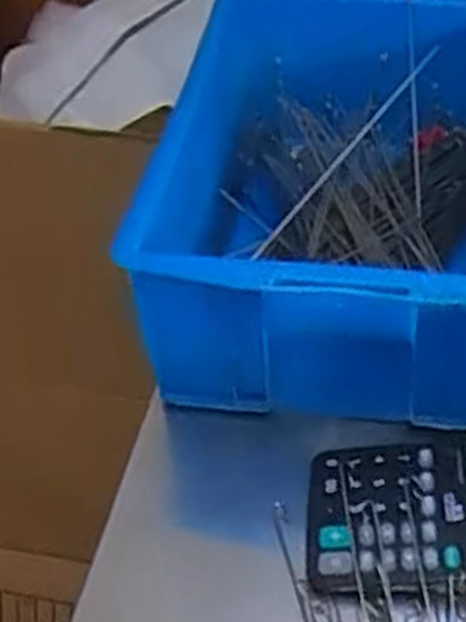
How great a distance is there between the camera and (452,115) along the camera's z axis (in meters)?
0.910

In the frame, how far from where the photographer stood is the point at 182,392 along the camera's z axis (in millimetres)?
717

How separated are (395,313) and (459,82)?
15.55 inches

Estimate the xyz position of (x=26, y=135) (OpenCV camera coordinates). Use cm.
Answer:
(-20.6, -17.2, 99.8)

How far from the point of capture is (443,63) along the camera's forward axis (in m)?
0.881

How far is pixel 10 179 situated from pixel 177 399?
44.2 centimetres

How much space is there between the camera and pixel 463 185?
0.868 metres

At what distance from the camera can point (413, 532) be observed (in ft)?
1.926

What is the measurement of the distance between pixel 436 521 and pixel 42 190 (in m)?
0.641

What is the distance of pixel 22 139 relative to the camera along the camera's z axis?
1004 millimetres

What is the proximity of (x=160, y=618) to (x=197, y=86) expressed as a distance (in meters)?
0.435

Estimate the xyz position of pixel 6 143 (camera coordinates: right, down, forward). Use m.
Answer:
(-0.229, -0.165, 1.010)

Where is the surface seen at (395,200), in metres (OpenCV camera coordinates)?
(0.149, -0.098, 0.853)

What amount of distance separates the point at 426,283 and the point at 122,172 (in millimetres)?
517

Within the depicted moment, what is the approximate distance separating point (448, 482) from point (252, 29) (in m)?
0.465

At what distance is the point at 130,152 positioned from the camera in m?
0.995

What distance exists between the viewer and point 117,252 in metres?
0.621

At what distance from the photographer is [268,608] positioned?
0.582m
